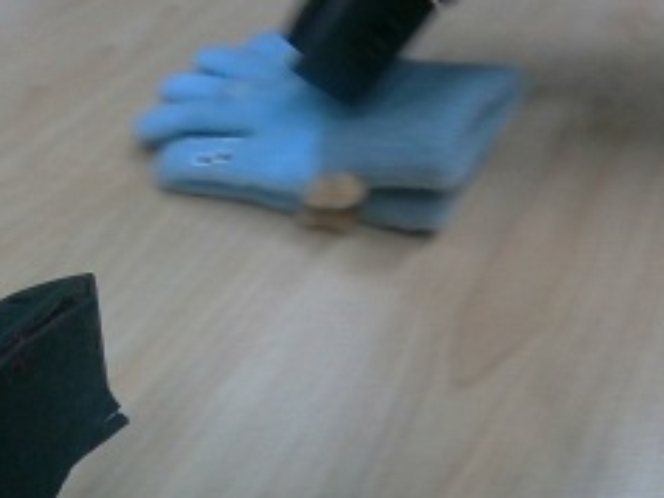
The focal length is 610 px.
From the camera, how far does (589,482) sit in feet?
0.435

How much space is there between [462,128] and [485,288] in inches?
2.06

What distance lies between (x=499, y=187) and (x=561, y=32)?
4.85 inches

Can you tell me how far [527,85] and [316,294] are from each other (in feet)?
0.460

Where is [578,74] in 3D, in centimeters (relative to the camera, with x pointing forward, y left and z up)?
(26.0, -10.4, 7.3)

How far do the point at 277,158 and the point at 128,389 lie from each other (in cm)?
9.0

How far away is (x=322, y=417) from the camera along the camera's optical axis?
0.149 meters

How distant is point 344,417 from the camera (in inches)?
5.84

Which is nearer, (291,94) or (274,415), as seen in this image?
(274,415)

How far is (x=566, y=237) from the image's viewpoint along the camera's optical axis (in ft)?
0.621

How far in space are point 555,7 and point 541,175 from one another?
0.141 meters

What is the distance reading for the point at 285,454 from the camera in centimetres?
14.2

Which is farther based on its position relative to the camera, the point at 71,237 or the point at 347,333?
the point at 71,237

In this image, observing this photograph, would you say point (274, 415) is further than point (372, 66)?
No

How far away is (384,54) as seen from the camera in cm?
18.2

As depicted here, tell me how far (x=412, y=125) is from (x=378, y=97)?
0.077ft

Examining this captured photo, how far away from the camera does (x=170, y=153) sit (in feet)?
0.726

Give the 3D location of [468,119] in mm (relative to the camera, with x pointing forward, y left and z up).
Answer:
(197, -44, 41)

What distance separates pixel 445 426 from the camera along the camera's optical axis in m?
0.145

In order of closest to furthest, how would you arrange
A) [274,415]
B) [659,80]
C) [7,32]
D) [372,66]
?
[274,415] < [372,66] < [659,80] < [7,32]

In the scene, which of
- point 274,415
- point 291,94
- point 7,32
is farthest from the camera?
point 7,32

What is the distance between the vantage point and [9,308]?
76 mm

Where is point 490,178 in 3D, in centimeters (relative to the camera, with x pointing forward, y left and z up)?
(21.3, -5.5, 2.4)
